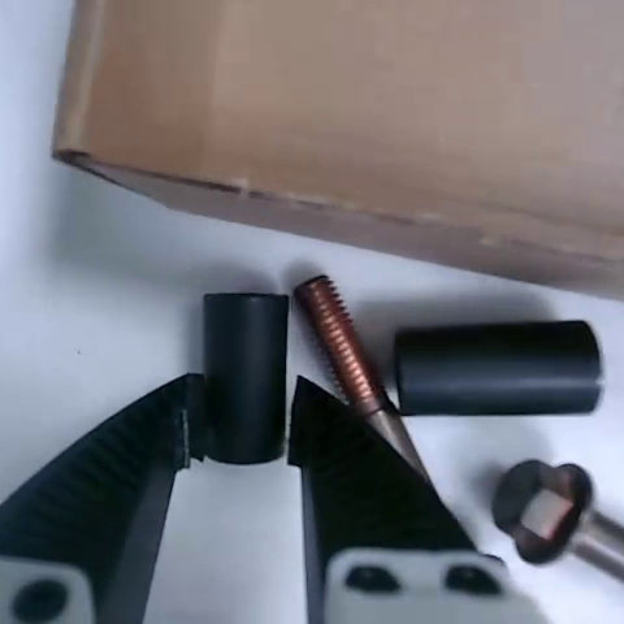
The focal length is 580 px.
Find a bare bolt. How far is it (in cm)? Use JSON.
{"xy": [343, 358], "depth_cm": 13.2}
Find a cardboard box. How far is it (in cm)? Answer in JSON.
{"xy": [333, 130], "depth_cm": 13.8}
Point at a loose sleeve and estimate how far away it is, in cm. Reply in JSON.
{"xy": [497, 369], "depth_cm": 11.8}
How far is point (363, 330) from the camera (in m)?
0.14
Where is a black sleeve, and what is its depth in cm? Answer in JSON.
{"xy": [245, 372], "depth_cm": 13.1}
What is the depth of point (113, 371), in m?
0.15
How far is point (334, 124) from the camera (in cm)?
13.8
